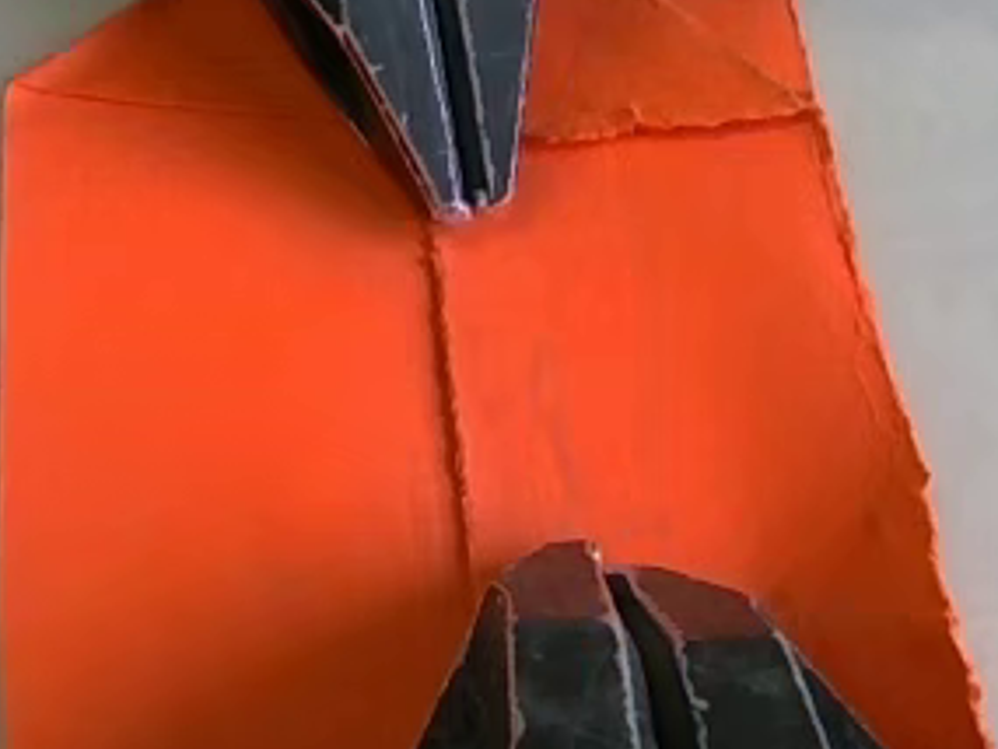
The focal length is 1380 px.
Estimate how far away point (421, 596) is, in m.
0.104
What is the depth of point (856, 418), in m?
0.114
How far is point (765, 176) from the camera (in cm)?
12.2
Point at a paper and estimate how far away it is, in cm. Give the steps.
Position in the image: (302, 407)
Edge pixels: (4, 479), (851, 261)
Size in pixels = √((851 − 4)² + (479 − 261)²) = 875 px
Physical size ≈ 7.2 cm
Distance from the camera = focal length × physical size ÷ size in pixels = 1380 × 7.2 ÷ 875 = 11.4 cm
